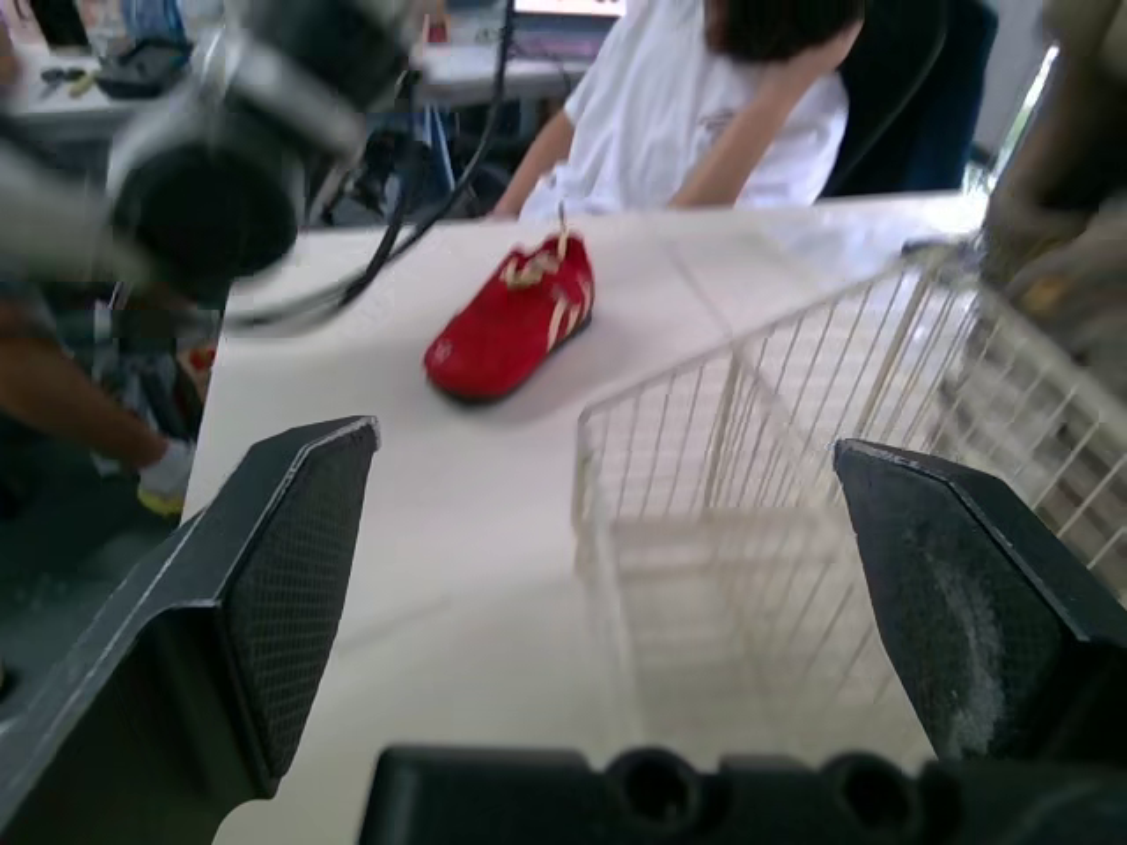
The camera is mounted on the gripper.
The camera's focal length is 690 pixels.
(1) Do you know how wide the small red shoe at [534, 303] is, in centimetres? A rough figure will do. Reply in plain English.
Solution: That'd be about 7 cm.
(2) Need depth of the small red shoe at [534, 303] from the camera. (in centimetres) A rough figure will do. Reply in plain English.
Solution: Maybe 48 cm.
